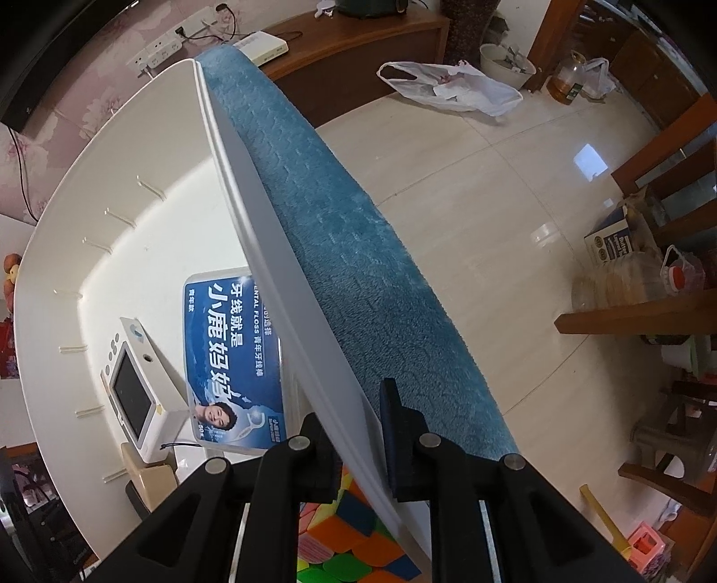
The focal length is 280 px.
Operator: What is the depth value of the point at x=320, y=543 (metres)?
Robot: Roughly 0.081 m.
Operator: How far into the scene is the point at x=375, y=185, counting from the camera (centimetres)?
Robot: Maybe 84.4 cm.
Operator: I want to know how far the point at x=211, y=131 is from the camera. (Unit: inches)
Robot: 2.5 in, roughly.
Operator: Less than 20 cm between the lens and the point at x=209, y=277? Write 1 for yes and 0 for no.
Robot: 1
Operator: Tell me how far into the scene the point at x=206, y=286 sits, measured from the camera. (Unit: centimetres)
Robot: That's 11.6 cm.
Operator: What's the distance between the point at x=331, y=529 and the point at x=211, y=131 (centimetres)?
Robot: They're about 14.6 cm apart.
